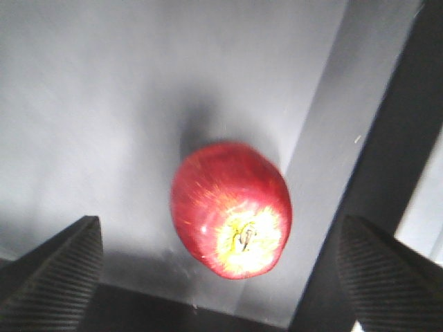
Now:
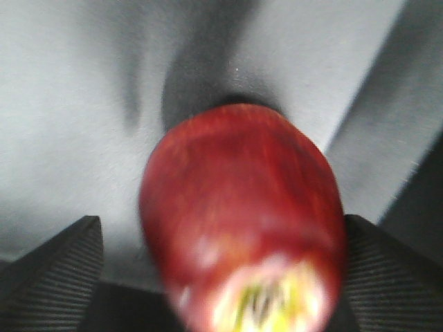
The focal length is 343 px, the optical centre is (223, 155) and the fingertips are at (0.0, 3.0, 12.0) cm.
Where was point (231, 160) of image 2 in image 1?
[224, 163]
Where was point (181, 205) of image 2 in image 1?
[197, 186]
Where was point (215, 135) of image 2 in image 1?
[214, 154]
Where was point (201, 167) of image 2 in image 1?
[208, 168]
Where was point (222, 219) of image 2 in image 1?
[221, 189]
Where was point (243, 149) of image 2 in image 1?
[231, 158]
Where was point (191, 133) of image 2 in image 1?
[201, 155]
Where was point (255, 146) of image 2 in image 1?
[237, 156]
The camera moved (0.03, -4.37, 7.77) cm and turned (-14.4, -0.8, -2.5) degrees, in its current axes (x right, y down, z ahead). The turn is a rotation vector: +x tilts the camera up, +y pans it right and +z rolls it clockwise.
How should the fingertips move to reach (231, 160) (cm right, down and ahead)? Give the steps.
In image 1: (224, 163)
Lens distortion: small
Corrected for the turn = (224, 163) rotated by (14.4, 0.8, 2.5) degrees = (230, 76)
Shift in y = 76 − 160 = -84 px
Pixels from centre = 76 − 155 = -79 px
Depth = (focal length × move down − pixels from centre × move ahead) ÷ shift = (343 × (-4.37) − (-79) × 7.77) ÷ (-84) = (-1498.91 − (-613.83)) ÷ (-84) = -885.08 ÷ (-84) = 10.5 cm
Right of the camera = (x − centre x) × depth ÷ focal length = (231 − 223) × 10.5 ÷ 343 = 0.2 cm
Down from the camera = (y − centre y) × depth ÷ focal length = (160 − 155) × 10.5 ÷ 343 = 0.2 cm
Offset = (right, down, depth) − fingertips = (0.2, 0.2, 10.5) − (0.0, 3.0, 12.0) = (0.2, -2.8, -1.5) cm
Between the fingers? no
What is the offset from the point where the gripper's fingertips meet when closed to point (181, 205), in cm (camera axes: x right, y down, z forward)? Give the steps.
In image 1: (197, 186)
Lens distortion: small
Corrected for the turn = (197, 186) rotated by (14.4, 0.8, 2.5) degrees = (202, 98)
Shift in y = 98 − 205 = -107 px
Pixels from centre = 98 − 155 = -57 px
Depth = (focal length × move down − pixels from centre × move ahead) ÷ shift = (343 × (-4.37) − (-57) × 7.77) ÷ (-107) = (-1498.91 − (-442.89)) ÷ (-107) = -1056.02 ÷ (-107) = 9.9 cm
Right of the camera = (x − centre x) × depth ÷ focal length = (181 − 223) × 9.9 ÷ 343 = -1.2 cm
Down from the camera = (y − centre y) × depth ÷ focal length = (205 − 155) × 9.9 ÷ 343 = 1.4 cm
Offset = (right, down, depth) − fingertips = (-1.2, 1.4, 9.9) − (0.0, 3.0, 12.0) = (-1.2, -1.6, -2.1) cm
Between the fingers? no
